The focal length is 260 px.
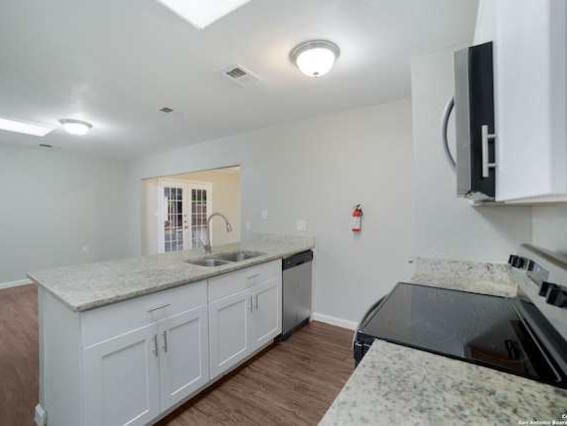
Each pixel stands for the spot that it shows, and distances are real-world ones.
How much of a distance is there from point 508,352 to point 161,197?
5.75 metres

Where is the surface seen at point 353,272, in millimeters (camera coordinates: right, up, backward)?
(733, -628, -2721)

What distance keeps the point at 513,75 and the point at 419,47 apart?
1.48 metres

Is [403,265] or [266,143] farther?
[266,143]

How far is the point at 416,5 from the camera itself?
1337 millimetres

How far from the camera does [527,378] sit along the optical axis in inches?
23.8

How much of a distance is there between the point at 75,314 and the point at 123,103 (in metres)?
2.16

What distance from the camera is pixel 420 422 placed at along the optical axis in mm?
487

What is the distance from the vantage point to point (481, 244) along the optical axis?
1509 mm

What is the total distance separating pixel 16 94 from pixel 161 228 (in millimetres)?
3424

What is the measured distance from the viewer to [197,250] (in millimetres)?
2568

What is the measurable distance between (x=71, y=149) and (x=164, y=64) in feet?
12.9

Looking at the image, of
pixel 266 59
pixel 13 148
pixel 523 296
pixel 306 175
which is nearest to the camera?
pixel 523 296

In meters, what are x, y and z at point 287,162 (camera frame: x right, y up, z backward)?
(0.05, 0.62, -3.13)

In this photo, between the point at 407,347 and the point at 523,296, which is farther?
the point at 523,296

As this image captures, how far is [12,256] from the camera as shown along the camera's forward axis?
4.27 metres

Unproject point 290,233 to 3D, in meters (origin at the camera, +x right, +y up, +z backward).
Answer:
(0.08, -0.25, -3.13)

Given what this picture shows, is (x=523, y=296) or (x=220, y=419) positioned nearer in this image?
(x=523, y=296)

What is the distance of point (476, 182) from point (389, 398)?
588 mm

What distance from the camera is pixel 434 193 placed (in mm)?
1640

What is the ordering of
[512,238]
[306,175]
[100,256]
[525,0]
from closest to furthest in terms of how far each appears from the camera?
[525,0] < [512,238] < [306,175] < [100,256]

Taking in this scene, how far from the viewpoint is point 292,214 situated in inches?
122

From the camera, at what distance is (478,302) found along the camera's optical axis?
1.11m
